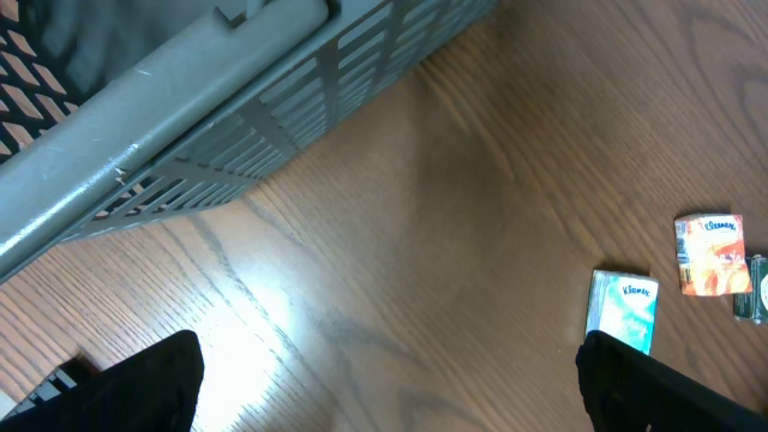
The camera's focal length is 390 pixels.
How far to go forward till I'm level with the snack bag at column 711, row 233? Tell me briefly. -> 24.2 centimetres forward.
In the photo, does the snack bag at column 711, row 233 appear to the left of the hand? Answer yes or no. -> No.
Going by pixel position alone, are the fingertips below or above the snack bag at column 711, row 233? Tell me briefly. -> The fingertips appear below the snack bag at column 711, row 233 in the image.
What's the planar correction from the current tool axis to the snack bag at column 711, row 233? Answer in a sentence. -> The gripper should go 29.8 centimetres right and 9.7 centimetres down.
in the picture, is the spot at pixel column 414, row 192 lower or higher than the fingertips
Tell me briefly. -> In the picture, the spot at pixel column 414, row 192 appears higher than the fingertips.
